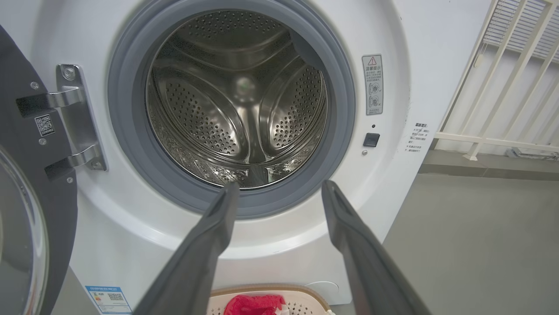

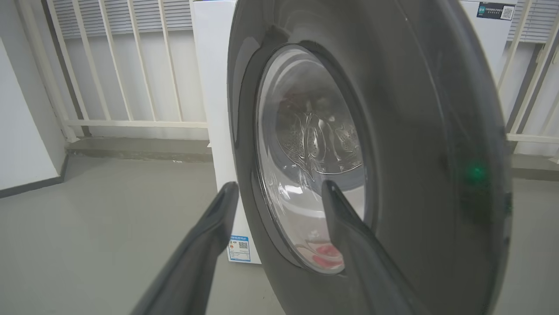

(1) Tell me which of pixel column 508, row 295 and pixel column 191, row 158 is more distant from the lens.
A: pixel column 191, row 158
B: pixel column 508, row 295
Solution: A: pixel column 191, row 158
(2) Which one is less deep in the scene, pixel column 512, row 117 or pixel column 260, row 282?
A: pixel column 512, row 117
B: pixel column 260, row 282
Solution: B: pixel column 260, row 282
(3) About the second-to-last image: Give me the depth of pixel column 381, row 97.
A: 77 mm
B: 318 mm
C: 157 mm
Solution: B: 318 mm
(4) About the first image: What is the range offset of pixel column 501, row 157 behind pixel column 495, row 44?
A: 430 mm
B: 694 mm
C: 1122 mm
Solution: A: 430 mm
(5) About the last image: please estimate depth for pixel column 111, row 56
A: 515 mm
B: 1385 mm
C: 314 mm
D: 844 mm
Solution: B: 1385 mm
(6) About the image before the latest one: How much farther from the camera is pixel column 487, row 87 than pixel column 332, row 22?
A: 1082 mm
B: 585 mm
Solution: A: 1082 mm
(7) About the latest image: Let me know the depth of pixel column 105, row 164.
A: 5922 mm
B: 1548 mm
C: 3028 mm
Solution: B: 1548 mm
